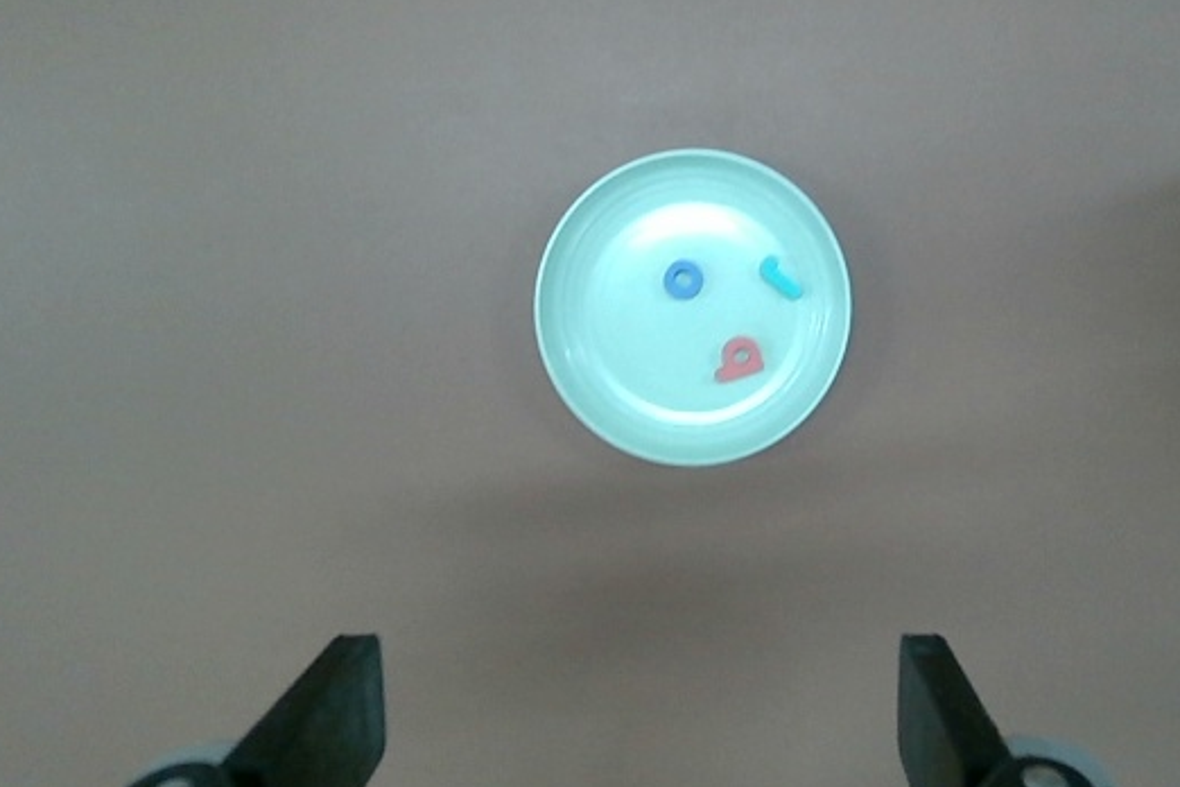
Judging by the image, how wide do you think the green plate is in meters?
0.198 meters
